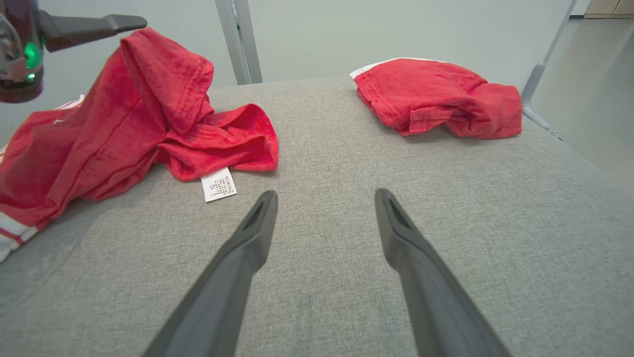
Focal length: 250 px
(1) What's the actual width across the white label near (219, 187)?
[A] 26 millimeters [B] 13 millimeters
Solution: A
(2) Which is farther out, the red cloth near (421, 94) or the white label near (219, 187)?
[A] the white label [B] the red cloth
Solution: B
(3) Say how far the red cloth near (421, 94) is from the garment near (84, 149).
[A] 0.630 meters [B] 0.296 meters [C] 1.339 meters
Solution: B
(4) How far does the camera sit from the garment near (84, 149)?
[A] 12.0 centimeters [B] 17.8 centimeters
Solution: B
